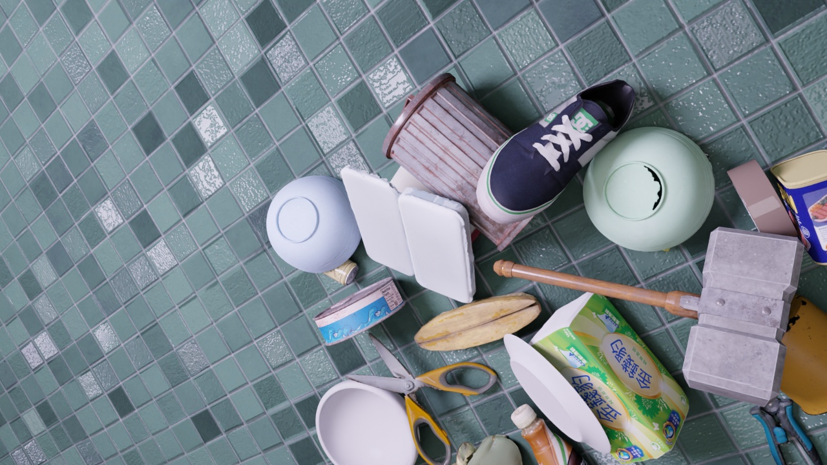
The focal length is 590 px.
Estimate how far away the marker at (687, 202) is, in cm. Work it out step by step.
Edges: (689, 141), (681, 243)
True size parallel to the image plane ≈ 12.3 cm
Size in the image = √((689 − 681)² + (243 − 141)²) = 102 px
Distance = focal length × true size ÷ size in the image = 590 × 12.3 ÷ 102 = 71.1 cm
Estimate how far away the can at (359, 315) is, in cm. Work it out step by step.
Edges: (320, 332), (399, 292)
True size parallel to the image plane ≈ 13.0 cm
Size in the image = √((399 − 320)² + (332 − 292)²) = 89 px
Distance = focal length × true size ÷ size in the image = 590 × 13.0 ÷ 89 = 86.2 cm
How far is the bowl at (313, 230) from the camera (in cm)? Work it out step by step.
Edges: (313, 175), (313, 273)
True size parallel to the image plane ≈ 14.5 cm
Size in the image = 273 − 175 = 98 px
Distance = focal length × true size ÷ size in the image = 590 × 14.5 ÷ 98 = 87.3 cm
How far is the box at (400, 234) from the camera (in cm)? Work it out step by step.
Edges: (344, 167), (470, 302)
True size parallel to the image plane ≈ 24.7 cm
Size in the image = √((470 − 344)² + (302 − 167)²) = 185 px
Distance = focal length × true size ÷ size in the image = 590 × 24.7 ÷ 185 = 78.8 cm
